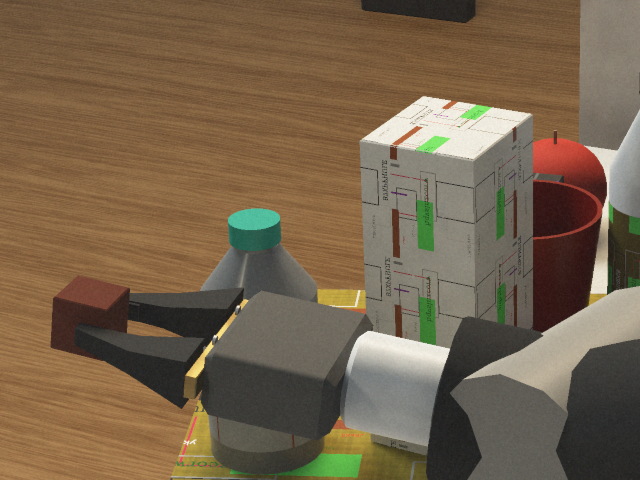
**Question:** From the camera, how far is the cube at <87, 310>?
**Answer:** ~97 cm

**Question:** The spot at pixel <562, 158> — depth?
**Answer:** ~145 cm

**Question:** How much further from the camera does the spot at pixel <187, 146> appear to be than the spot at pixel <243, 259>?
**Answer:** ~278 cm

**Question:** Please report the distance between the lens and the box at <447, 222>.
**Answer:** ~114 cm

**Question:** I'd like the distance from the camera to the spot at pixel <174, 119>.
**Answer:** ~408 cm

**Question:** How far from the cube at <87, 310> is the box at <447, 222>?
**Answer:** ~25 cm

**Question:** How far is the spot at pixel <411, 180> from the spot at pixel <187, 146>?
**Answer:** ~282 cm

